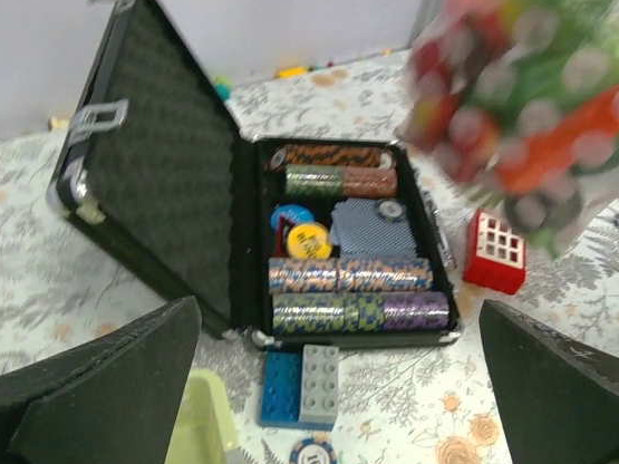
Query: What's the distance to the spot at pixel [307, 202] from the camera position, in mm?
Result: 583 mm
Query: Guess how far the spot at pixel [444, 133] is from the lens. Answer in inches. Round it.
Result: 15 in
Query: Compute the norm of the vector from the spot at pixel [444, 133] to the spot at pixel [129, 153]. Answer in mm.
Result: 243 mm
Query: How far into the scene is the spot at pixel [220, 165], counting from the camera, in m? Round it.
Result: 0.54 m
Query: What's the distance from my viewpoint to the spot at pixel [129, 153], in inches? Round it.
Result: 15 in
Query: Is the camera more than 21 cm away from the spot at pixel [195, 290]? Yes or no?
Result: yes
